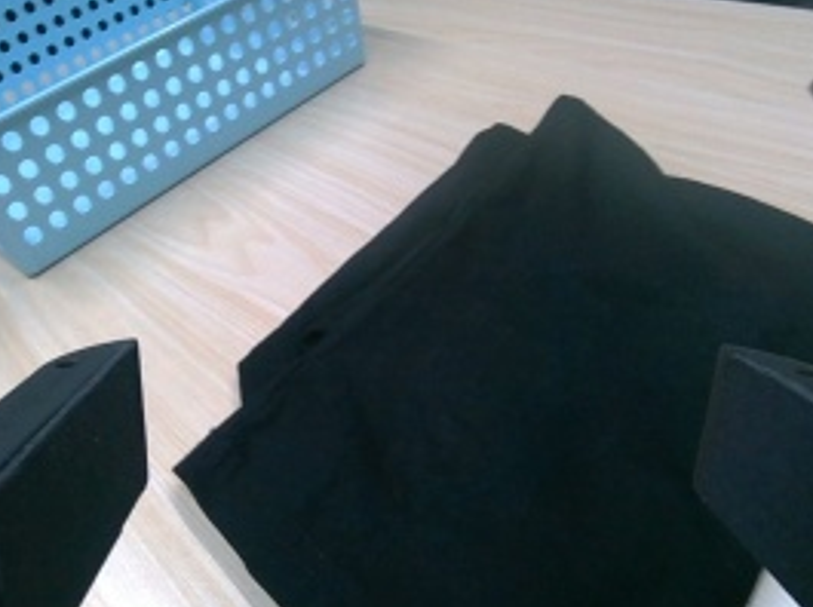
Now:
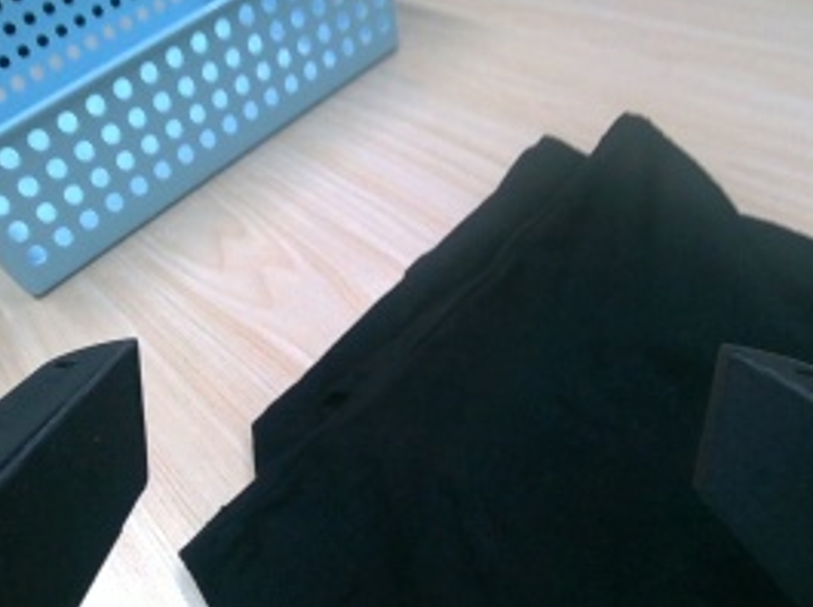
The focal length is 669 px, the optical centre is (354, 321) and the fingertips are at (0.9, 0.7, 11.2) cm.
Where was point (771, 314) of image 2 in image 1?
[693, 246]
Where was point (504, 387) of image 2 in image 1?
[462, 315]
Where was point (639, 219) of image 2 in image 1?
[577, 178]
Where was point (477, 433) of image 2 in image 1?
[439, 353]
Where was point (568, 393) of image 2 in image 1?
[517, 317]
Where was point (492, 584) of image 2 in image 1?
[454, 467]
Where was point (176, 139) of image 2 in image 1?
[163, 134]
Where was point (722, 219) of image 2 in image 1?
[649, 176]
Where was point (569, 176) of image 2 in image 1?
[514, 149]
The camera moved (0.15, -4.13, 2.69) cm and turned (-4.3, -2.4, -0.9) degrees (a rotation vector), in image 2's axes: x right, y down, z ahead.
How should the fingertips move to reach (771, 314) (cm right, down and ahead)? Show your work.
Match in image 1: (693, 246)
Lens distortion: small
Corrected for the turn = (693, 246) rotated by (4.3, 2.4, 0.9) degrees = (735, 198)
Disparity in y = 198 - 314 = -116 px
Pixels from centre = 198 - 321 = -123 px
Depth = (focal length · move down - pixels from centre · move ahead) / disparity = (669 · (-4.13) - (-123) · 2.69) / (-116) = (-2762.97 - (-330.87)) / (-116) = -2432.1 / (-116) = 21.0 cm
Right of the camera = (x - centre x) · depth / focal length = (771 - 354) · 21.0 / 669 = 13.1 cm
Down from the camera = (y - centre y) · depth / focal length = (314 - 321) · 21.0 / 669 = -0.2 cm
Offset = (right, down, depth) - fingertips = (13.1, -0.2, 21.0) - (0.9, 0.7, 11.2) = (12.2, -0.9, 9.8) cm
Between the fingers? no
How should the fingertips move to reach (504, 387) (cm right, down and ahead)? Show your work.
Match in image 1: (462, 315)
Lens distortion: small
Corrected for the turn = (462, 315) rotated by (4.3, 2.4, 0.9) degrees = (492, 266)
Disparity in y = 266 - 387 = -121 px
Pixels from centre = 266 - 321 = -55 px
Depth = (focal length · move down - pixels from centre · move ahead) / disparity = (669 · (-4.13) - (-55) · 2.69) / (-121) = (-2762.97 - (-147.95)) / (-121) = -2615.02 / (-121) = 21.6 cm
Right of the camera = (x - centre x) · depth / focal length = (504 - 354) · 21.6 / 669 = 4.8 cm
Down from the camera = (y - centre y) · depth / focal length = (387 - 321) · 21.6 / 669 = 2.1 cm
Offset = (right, down, depth) - fingertips = (4.8, 2.1, 21.6) - (0.9, 0.7, 11.2) = (3.9, 1.4, 10.4) cm
Between the fingers? no
